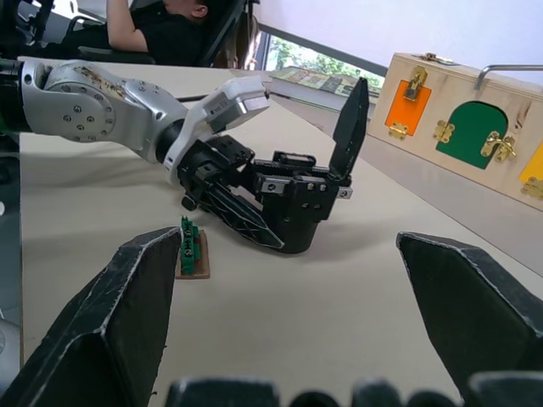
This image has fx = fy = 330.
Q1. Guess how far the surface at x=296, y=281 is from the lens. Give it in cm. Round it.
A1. 24 cm

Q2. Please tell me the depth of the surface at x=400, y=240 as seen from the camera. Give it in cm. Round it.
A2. 10 cm

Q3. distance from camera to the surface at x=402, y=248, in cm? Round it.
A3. 10 cm

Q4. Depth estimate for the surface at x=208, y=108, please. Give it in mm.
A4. 244 mm

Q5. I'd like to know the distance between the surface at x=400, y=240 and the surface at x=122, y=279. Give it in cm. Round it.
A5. 8 cm

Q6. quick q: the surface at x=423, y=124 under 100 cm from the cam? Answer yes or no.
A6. yes

